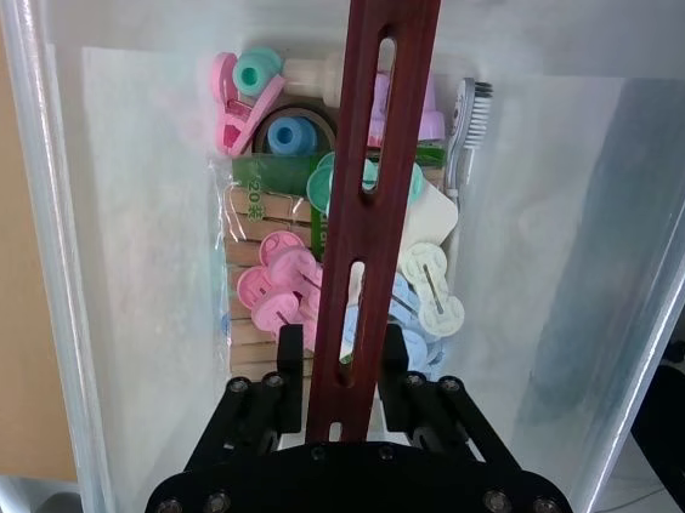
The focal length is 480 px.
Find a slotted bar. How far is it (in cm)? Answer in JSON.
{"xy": [364, 221], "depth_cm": 12.8}
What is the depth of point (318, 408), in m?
0.15
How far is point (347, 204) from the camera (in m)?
0.13
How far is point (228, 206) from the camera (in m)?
0.26
